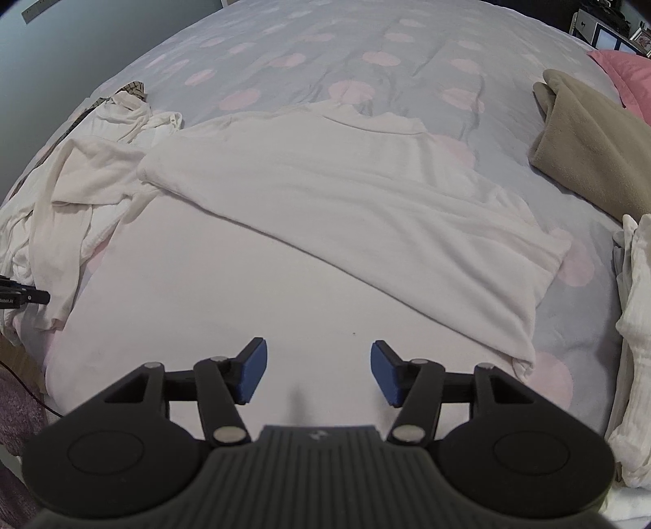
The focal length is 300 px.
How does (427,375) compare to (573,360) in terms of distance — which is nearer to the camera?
(427,375)

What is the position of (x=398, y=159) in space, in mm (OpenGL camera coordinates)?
(85, 126, -312)

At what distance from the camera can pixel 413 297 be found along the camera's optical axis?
239 mm

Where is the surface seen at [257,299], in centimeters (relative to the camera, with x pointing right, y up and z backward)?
(-5.4, -2.2, -25.5)

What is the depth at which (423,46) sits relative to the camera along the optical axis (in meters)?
0.477

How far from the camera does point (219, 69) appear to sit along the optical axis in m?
0.498

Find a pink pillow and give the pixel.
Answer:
[627,68]

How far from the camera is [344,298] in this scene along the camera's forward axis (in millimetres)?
248

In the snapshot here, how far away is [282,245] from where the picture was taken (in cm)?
27.7

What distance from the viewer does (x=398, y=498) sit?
38 millimetres

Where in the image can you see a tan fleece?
[589,138]

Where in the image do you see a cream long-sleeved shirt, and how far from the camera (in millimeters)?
(325, 212), 288 millimeters

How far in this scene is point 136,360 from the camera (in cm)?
24.1

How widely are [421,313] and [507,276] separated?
3.38 inches

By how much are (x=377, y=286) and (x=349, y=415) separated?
0.105 metres

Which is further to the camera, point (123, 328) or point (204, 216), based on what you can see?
point (204, 216)

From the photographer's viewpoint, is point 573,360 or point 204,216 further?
point 204,216

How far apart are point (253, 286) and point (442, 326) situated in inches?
6.38

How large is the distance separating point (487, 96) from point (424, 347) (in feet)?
1.397

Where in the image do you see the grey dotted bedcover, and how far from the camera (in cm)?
(325, 49), 48.8 cm

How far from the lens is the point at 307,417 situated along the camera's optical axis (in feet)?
0.687
